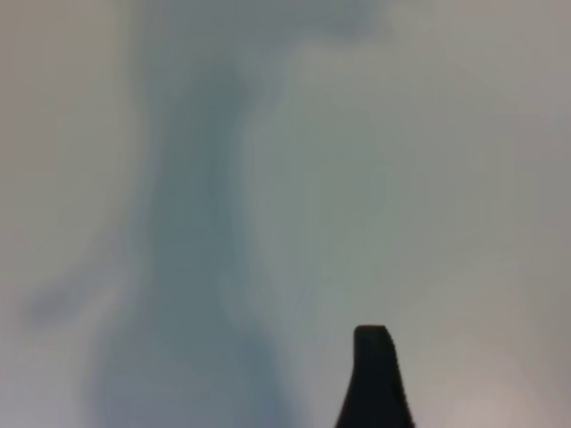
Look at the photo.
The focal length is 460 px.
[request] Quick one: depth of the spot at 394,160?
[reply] I'd estimate 285 mm.
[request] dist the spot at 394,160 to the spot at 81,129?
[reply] approx 191 mm
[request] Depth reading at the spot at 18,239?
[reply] That's 274 mm.
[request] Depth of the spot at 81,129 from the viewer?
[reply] About 280 mm.
